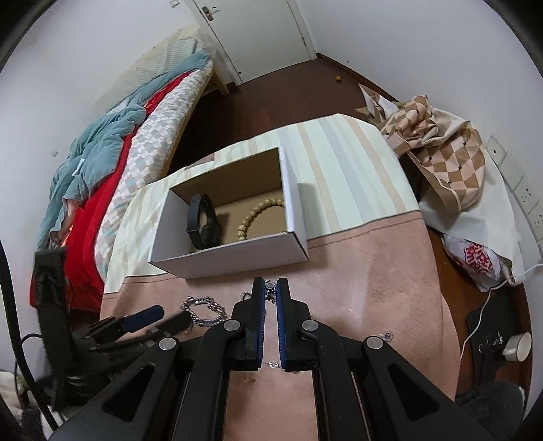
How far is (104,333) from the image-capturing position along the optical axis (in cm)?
14.3

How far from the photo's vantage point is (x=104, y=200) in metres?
0.458

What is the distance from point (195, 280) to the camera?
0.887ft

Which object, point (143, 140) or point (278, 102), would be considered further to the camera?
point (278, 102)

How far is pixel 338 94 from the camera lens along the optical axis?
1133 millimetres

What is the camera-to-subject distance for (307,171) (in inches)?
11.40

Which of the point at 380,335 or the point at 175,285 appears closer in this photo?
the point at 380,335

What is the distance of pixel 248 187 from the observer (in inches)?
11.30

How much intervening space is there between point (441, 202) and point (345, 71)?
4.666ft

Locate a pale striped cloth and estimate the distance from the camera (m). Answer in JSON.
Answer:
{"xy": [339, 163], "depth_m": 0.274}

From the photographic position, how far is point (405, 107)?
483 mm

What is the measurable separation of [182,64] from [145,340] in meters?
1.910

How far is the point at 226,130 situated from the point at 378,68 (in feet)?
3.609

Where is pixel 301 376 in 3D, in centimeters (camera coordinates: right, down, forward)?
(3.1, 14.4, 16.9)

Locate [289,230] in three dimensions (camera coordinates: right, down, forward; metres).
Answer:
(0.016, 0.000, 0.171)

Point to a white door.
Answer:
[251,34]

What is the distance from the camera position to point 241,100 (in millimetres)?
1576

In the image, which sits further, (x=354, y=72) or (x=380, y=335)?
(x=354, y=72)

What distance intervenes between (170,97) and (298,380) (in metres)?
1.267
